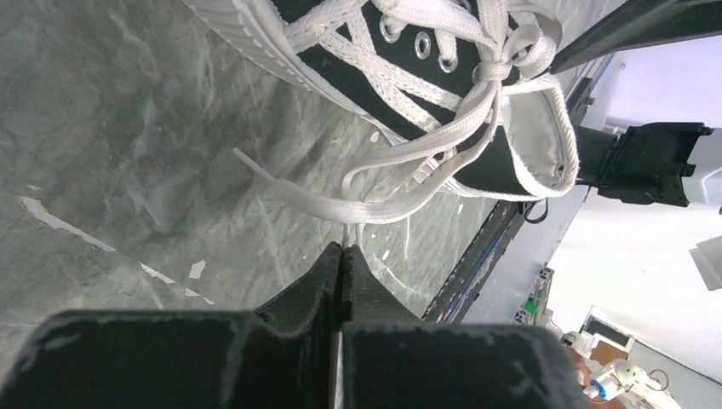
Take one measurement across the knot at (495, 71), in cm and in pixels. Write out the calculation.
Physical span ≈ 1.2 cm
Opposite edges: (476, 71), (510, 71)
Apparent span = 510 − 476 = 34 px
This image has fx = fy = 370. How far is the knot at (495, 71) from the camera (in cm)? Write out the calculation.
Distance = focal length × physical span / apparent span = 370 × 1.2 / 34 = 13.1 cm
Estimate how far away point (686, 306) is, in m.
1.543
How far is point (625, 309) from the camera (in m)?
1.900
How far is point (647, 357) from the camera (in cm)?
214.9
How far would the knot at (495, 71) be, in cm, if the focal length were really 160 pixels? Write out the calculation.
Distance = focal length × physical span / apparent span = 160 × 1.2 / 34 = 5.6 cm
